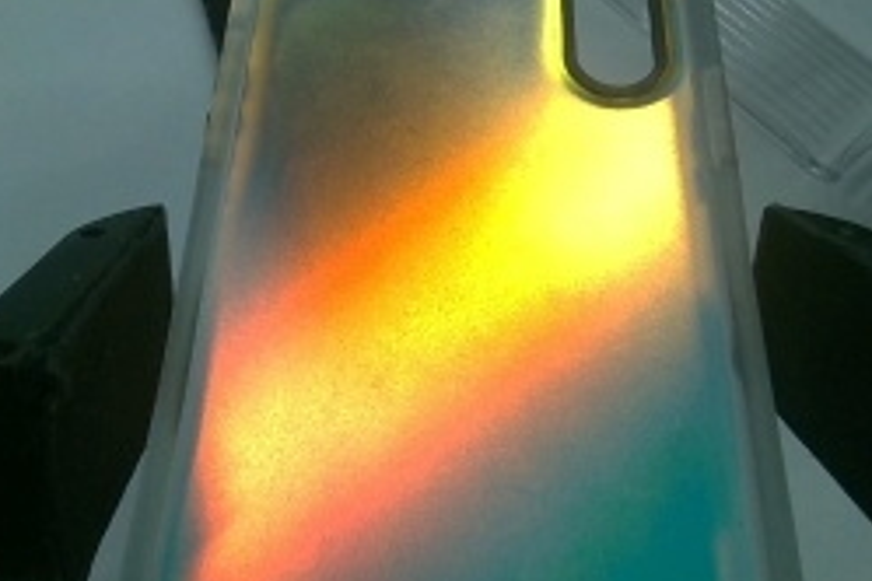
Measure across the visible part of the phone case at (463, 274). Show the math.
Physical size ≈ 6.5 cm
Opposite edges: (183, 274), (747, 274)
Apparent size = 747 - 183 = 564 px
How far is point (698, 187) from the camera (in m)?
0.089
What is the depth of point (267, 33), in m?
0.104
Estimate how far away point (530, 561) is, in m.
0.076
